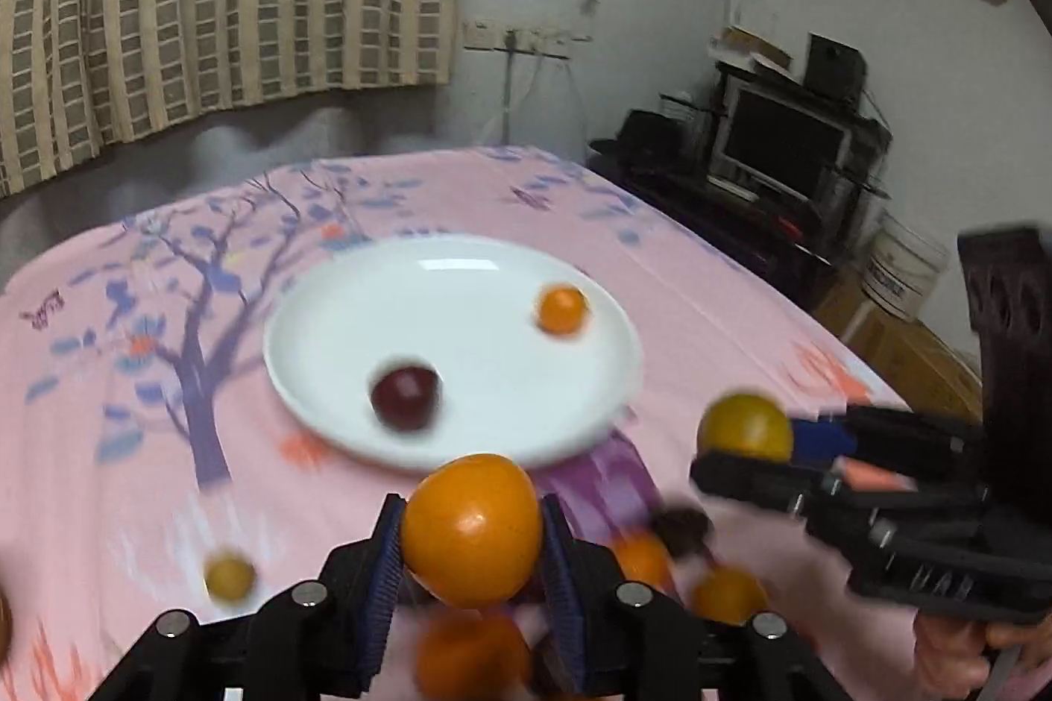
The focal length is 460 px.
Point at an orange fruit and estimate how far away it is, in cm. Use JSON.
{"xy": [472, 529], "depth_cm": 9.8}
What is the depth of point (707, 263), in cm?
45.3
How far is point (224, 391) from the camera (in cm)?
28.4
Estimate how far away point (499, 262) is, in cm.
39.4
